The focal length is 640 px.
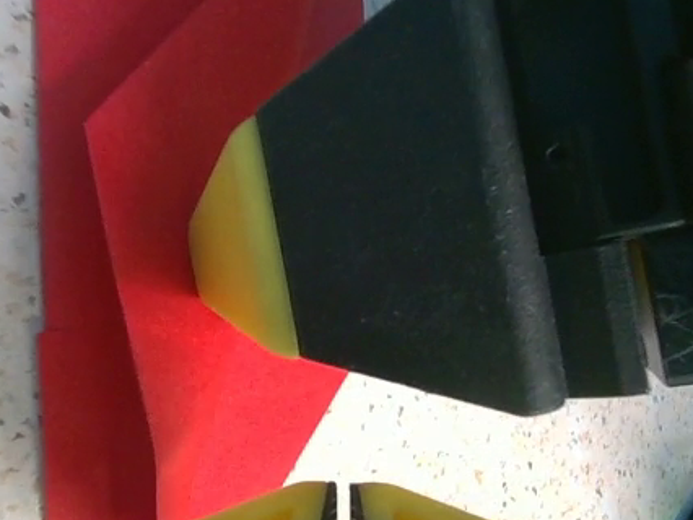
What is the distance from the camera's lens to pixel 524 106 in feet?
0.28

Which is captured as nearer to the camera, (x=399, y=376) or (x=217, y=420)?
(x=399, y=376)

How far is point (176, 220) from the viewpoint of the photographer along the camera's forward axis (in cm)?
13.7

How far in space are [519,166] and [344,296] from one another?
29mm

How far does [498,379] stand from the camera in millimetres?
80

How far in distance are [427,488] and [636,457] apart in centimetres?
16.1

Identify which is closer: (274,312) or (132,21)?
(274,312)

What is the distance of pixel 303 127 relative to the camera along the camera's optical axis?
8.9 cm

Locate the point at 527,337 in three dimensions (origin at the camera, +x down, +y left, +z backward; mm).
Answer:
(10, -22, -78)

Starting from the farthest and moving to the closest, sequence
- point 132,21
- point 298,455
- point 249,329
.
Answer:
point 298,455 → point 132,21 → point 249,329

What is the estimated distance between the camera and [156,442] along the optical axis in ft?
0.43

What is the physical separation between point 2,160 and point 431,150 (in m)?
0.08

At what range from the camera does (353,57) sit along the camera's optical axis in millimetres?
85

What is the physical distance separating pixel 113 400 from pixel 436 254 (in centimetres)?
7.9

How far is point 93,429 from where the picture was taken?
12.2 centimetres

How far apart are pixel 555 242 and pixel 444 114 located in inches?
0.90

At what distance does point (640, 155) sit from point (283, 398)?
0.10 m

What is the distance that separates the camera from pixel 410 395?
0.19 metres

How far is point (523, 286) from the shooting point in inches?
3.08

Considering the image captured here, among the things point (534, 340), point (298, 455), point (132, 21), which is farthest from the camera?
point (298, 455)

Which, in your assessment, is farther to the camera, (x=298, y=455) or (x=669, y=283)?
(x=298, y=455)

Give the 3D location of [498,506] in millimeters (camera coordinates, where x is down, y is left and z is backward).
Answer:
(86, -53, -219)

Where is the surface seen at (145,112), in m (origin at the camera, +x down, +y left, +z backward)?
(-0.031, 0.043, -0.134)
